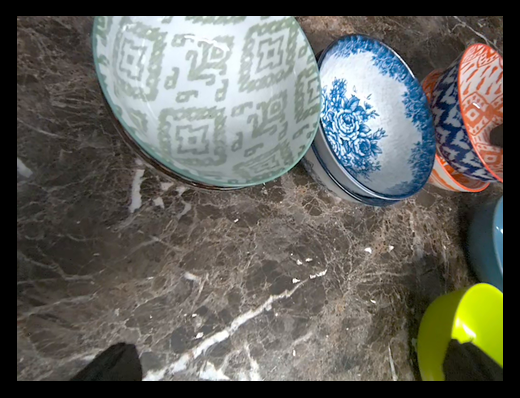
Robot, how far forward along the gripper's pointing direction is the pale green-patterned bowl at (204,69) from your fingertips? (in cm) 14.8 cm more.
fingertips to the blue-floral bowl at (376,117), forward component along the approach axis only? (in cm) Around 20.6 cm forward.
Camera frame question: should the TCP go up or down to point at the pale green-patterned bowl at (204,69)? Looks like up.
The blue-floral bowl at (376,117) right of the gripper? yes
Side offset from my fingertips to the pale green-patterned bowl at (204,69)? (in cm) For the pale green-patterned bowl at (204,69): 5.5 cm to the left.
